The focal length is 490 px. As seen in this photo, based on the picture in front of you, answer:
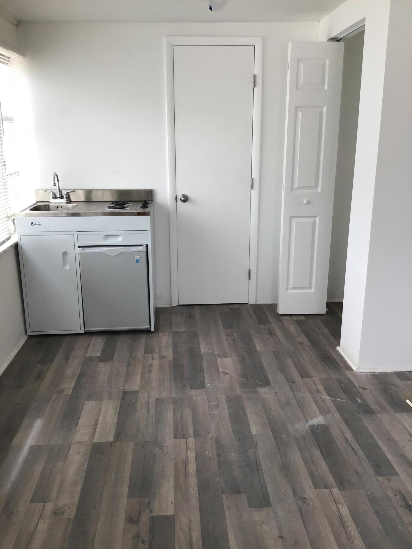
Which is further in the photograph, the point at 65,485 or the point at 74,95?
the point at 74,95

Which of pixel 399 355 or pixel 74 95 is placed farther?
pixel 74 95

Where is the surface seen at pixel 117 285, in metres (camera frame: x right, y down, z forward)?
(-0.67, 0.08, 3.71)

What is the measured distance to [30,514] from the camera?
6.73ft

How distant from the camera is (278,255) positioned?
4.39m

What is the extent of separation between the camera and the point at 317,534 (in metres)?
1.96

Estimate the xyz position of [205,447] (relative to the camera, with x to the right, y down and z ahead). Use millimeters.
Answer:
(-3, 878, 2488)

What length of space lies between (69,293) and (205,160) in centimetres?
156

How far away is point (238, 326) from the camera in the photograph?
3990 mm

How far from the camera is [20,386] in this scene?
3062mm

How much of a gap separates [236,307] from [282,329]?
23.0 inches

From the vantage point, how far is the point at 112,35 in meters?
3.85

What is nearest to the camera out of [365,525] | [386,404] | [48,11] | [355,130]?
[365,525]

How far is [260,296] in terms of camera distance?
4.48 m

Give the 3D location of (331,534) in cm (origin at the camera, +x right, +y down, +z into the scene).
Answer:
(50, 104, 195)

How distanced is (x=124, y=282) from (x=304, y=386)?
154 centimetres

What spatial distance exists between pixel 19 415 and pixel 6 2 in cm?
270

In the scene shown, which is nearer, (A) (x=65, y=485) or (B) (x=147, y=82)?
(A) (x=65, y=485)

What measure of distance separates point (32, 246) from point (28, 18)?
1.73 meters

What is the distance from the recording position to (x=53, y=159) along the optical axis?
4078 millimetres

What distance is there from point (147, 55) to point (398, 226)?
2.38 metres

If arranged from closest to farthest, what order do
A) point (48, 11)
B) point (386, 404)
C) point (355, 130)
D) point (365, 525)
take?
point (365, 525) < point (386, 404) < point (48, 11) < point (355, 130)

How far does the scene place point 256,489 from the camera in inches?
86.6
